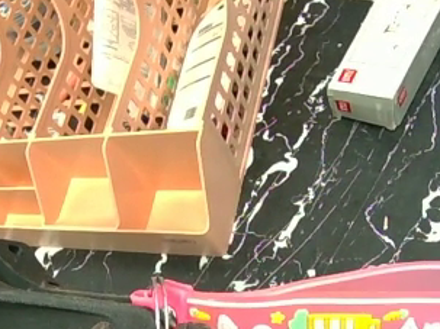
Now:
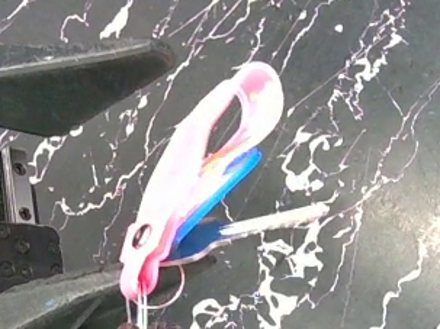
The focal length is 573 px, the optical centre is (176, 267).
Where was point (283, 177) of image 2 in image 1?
out of view
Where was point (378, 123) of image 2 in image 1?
out of view
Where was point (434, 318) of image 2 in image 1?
out of view
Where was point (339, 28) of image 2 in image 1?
out of view
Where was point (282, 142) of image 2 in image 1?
out of view
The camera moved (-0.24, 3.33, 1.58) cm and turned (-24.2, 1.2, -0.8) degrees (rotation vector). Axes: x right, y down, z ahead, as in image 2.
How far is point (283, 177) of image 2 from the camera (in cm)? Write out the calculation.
Match in image 1: out of view, so can't triangulate
Estimated depth ≈ 38.5 cm
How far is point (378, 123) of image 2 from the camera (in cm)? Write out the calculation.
Match in image 1: out of view, so can't triangulate
Estimated depth ≈ 36.2 cm
